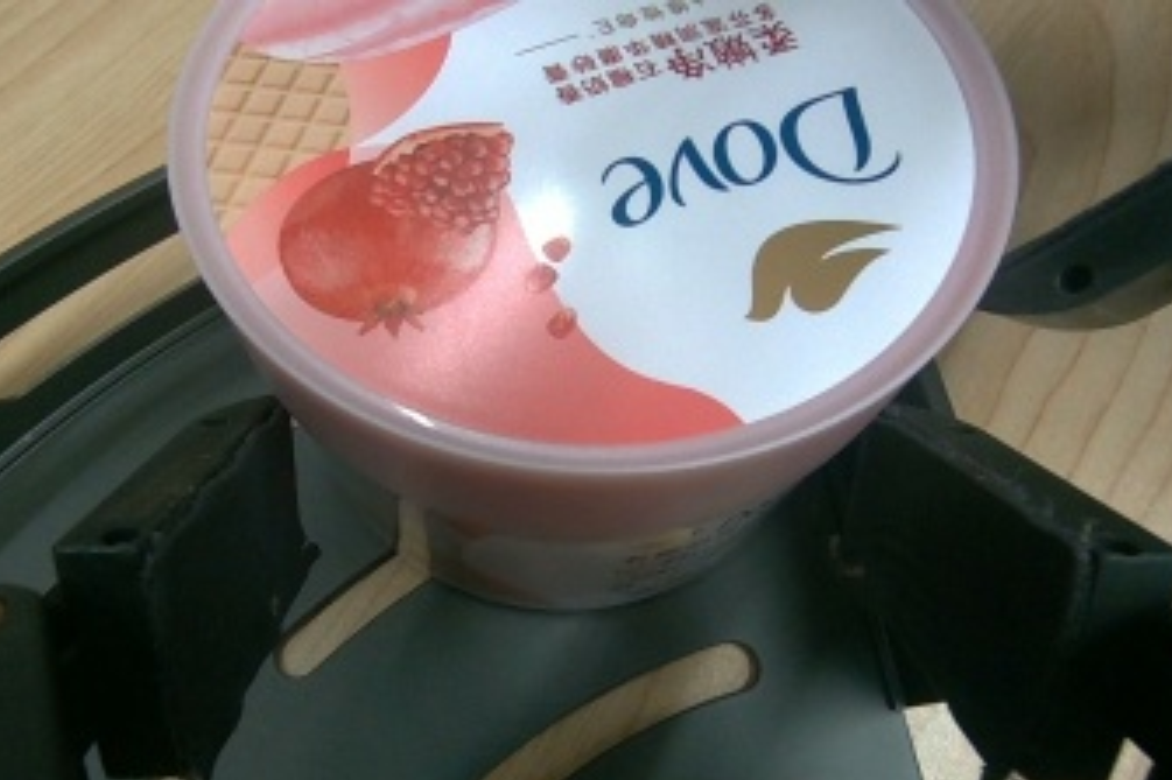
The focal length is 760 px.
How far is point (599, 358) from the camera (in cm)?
7.5
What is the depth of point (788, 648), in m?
0.130
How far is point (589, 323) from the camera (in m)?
0.077
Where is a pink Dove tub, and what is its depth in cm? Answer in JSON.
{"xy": [624, 253], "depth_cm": 8.0}
